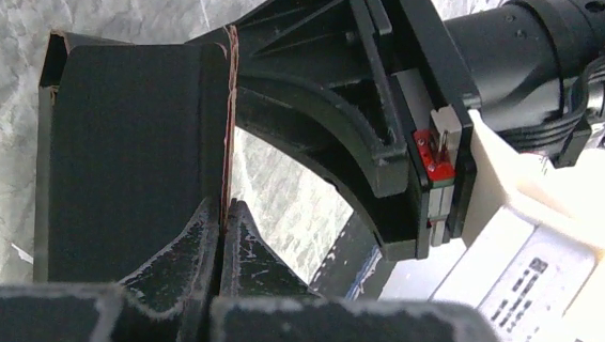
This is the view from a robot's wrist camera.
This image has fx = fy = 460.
* **pixel 439,64 depth value:** 15cm.
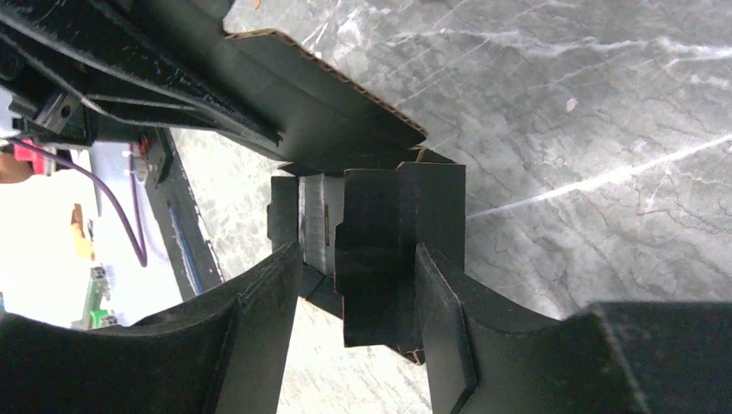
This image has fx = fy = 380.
* **pixel 525,90 depth value:** 17cm.
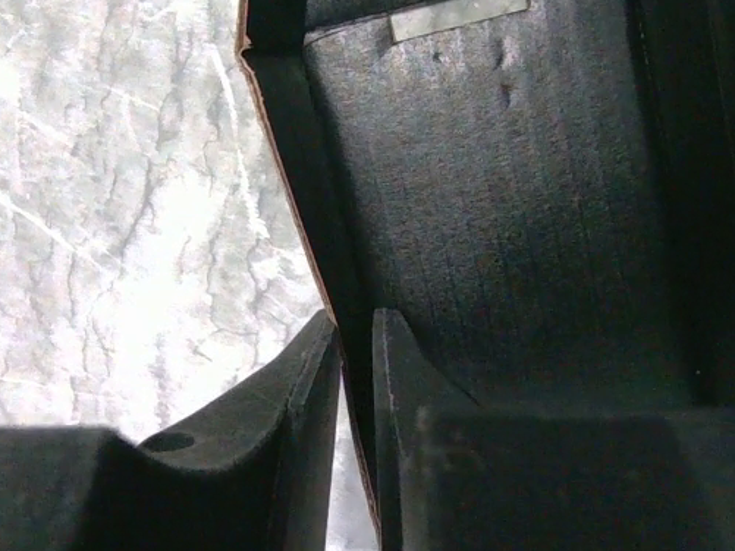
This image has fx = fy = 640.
* **pixel 539,0 depth value:** 13cm.
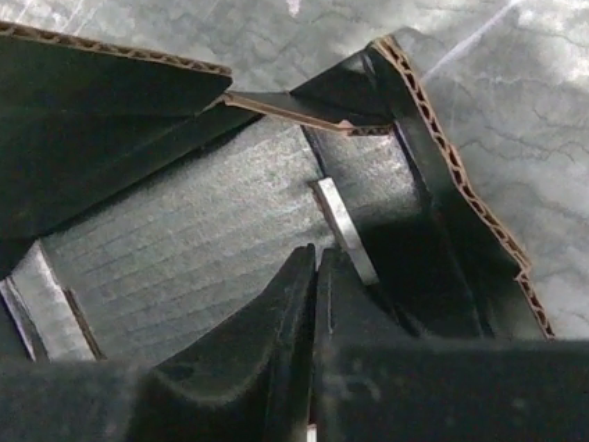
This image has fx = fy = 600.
* **pixel 384,45 depth value:** 13cm.
